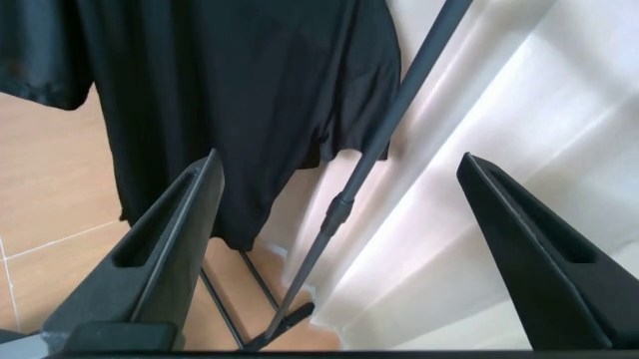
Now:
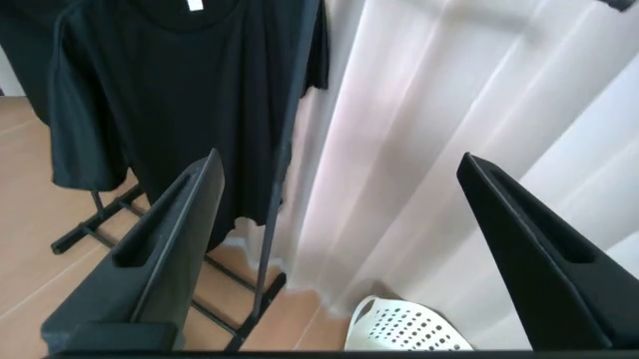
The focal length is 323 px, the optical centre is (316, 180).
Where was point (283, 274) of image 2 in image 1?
[311, 304]
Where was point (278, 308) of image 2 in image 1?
[293, 337]
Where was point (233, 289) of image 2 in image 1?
[257, 299]
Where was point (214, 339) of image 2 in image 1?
[220, 342]
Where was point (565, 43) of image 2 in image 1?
out of view
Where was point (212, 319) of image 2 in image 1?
[226, 321]
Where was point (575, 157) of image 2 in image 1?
out of view
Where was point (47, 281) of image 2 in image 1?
[106, 223]
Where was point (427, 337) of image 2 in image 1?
out of view
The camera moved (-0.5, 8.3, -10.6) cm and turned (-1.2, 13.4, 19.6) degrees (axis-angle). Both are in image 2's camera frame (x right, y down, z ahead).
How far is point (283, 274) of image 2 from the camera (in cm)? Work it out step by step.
In image 1: (311, 304)
Lens distortion: small
With the camera's turn undone = (311, 304) rotated by (1.2, -13.4, -19.6) degrees = (278, 306)
Shift in y = 306 - 274 = 32 px
Pixels from centre = 306 - 180 = 126 px
Depth = (focal length * move down - pixels from centre * move ahead) / shift = (323 * 8.3 - 126 * (-10.6)) / 32 = (2680.9 - (-1335.6)) / 32 = 4016.5 / 32 = 125.5 cm
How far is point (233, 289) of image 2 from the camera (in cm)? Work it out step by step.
In image 1: (257, 299)
Lens distortion: small
With the camera's turn undone = (257, 299) rotated by (1.2, -13.4, -19.6) degrees = (222, 325)
Shift in y = 325 - 289 = 36 px
Pixels from centre = 325 - 180 = 145 px
Depth = (focal length * move down - pixels from centre * move ahead) / shift = (323 * 8.3 - 145 * (-10.6)) / 36 = (2680.9 - (-1537)) / 36 = 4217.9 / 36 = 117.2 cm
